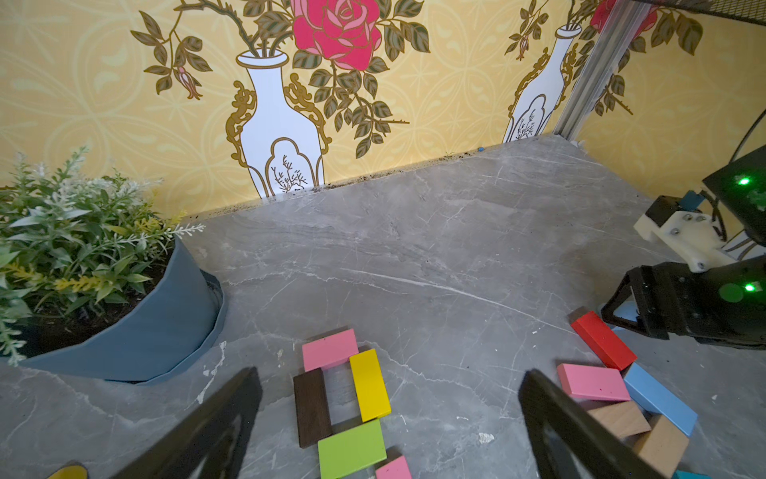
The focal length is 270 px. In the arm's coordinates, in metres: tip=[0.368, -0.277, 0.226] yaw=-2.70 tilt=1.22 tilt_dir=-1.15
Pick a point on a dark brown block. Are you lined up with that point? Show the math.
Dark brown block: at (312, 410)
Where the gripper would land, going straight down: (376, 453)
Error right in the image ~ -0.065 m
Error up in the image ~ 0.032 m
Image right, in the arm's axes = (cos(yaw), sin(yaw)) = (cos(-2.70), sin(-2.70)) = (-0.904, -0.427)
Image up, in the arm's axes = (-sin(yaw), cos(yaw)) = (0.427, -0.904)
Move = error right * image right + error up * image up = -0.065 * (-0.904, -0.427) + 0.032 * (0.427, -0.904) = (0.072, -0.001) m
Target = tip + move = (0.368, -0.277) + (0.072, -0.001) = (0.440, -0.278) m
Distance to move = sqrt(0.072**2 + (-0.001)**2) = 0.072 m
Lined up (within 0.02 m)? 0.072 >= 0.02, so no
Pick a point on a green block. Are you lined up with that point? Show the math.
Green block: at (352, 450)
Where the gripper would land, going straight down: (376, 453)
Error right in the image ~ -0.023 m
Error up in the image ~ 0.002 m
Image right, in the arm's axes = (cos(yaw), sin(yaw)) = (cos(-2.70), sin(-2.70)) = (-0.904, -0.427)
Image up, in the arm's axes = (-sin(yaw), cos(yaw)) = (0.427, -0.904)
Move = error right * image right + error up * image up = -0.023 * (-0.904, -0.427) + 0.002 * (0.427, -0.904) = (0.022, 0.008) m
Target = tip + move = (0.368, -0.277) + (0.022, 0.008) = (0.390, -0.269) m
Distance to move = sqrt(0.022**2 + 0.008**2) = 0.023 m
Lined up (within 0.02 m)? 0.023 >= 0.02, so no
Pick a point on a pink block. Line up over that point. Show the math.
Pink block: at (586, 381)
Where the gripper would land, going straight down: (376, 453)
Error right in the image ~ 0.221 m
Error up in the image ~ 0.055 m
Image right, in the arm's axes = (cos(yaw), sin(yaw)) = (cos(-2.70), sin(-2.70)) = (-0.904, -0.427)
Image up, in the arm's axes = (-sin(yaw), cos(yaw)) = (0.427, -0.904)
Move = error right * image right + error up * image up = 0.221 * (-0.904, -0.427) + 0.055 * (0.427, -0.904) = (-0.176, -0.144) m
Target = tip + move = (0.368, -0.277) + (-0.176, -0.144) = (0.192, -0.421) m
Distance to move = sqrt((-0.176)**2 + (-0.144)**2) = 0.227 m
Lined up to begin with (within 0.02 m)? 0.227 >= 0.02, so no
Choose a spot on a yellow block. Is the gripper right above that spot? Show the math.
Yellow block: at (365, 366)
Where the gripper would land, going straight down: (376, 453)
Error right in the image ~ -0.014 m
Error up in the image ~ 0.069 m
Image right, in the arm's axes = (cos(yaw), sin(yaw)) = (cos(-2.70), sin(-2.70)) = (-0.904, -0.427)
Image up, in the arm's axes = (-sin(yaw), cos(yaw)) = (0.427, -0.904)
Move = error right * image right + error up * image up = -0.014 * (-0.904, -0.427) + 0.069 * (0.427, -0.904) = (0.042, -0.056) m
Target = tip + move = (0.368, -0.277) + (0.042, -0.056) = (0.410, -0.333) m
Distance to move = sqrt(0.042**2 + (-0.056)**2) = 0.070 m
Lined up (within 0.02 m)? 0.070 >= 0.02, so no
